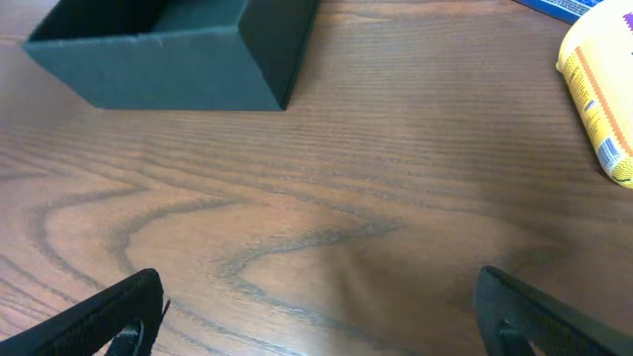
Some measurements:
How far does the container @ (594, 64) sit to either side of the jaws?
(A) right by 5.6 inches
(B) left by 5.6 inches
A
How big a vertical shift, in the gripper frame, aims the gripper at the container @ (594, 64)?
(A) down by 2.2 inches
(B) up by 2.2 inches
B
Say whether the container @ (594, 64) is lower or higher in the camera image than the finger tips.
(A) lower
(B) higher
B
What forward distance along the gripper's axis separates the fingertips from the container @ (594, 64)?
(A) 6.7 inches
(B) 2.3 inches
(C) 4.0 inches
C
